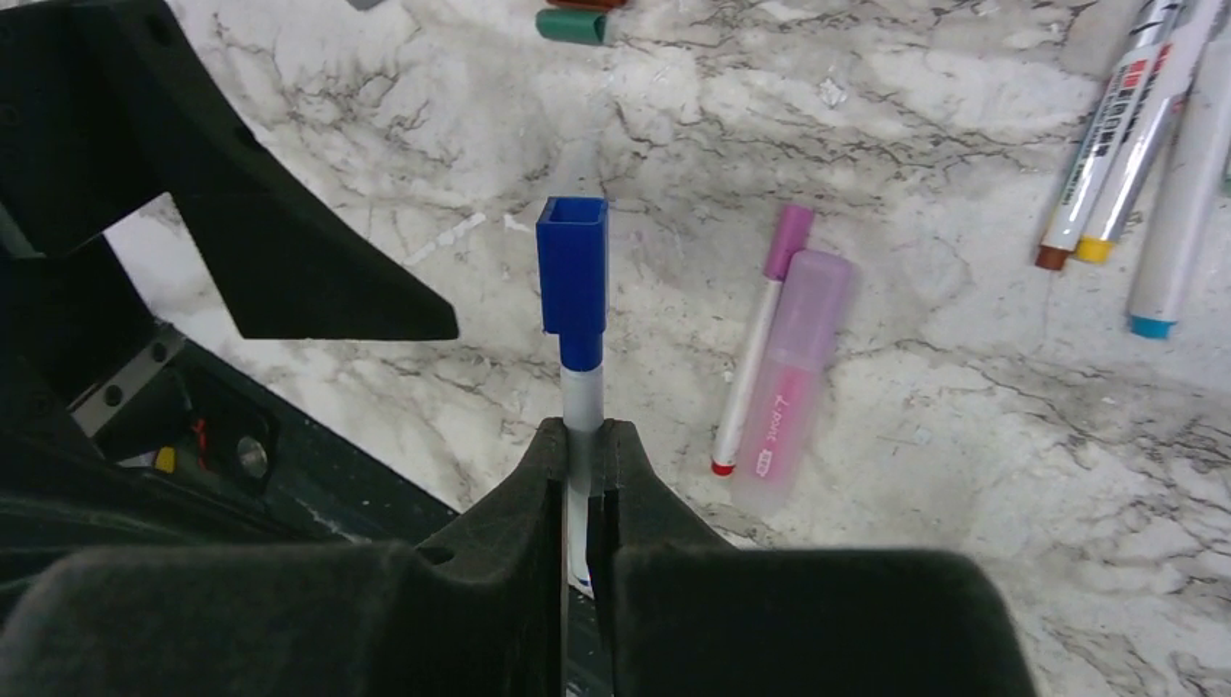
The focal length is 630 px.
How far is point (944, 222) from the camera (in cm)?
23.5
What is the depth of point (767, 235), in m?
0.264
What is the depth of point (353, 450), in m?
0.404
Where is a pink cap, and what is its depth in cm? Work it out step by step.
Position in the image: (797, 217)
Edge pixels: (777, 279), (800, 206)
Apparent size = sqrt((800 - 777)^2 + (279 - 206)^2) = 77 px
True size ≈ 3.0 cm
Depth = focal length * true size / apparent size = 630 * 3.0 / 77 = 24.5 cm
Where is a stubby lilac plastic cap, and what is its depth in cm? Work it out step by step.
Position in the image: (809, 305)
Edge pixels: (795, 364), (827, 253)
Apparent size = sqrt((827 - 795)^2 + (364 - 253)^2) = 116 px
True size ≈ 4.5 cm
Depth = focal length * true size / apparent size = 630 * 4.5 / 116 = 24.4 cm
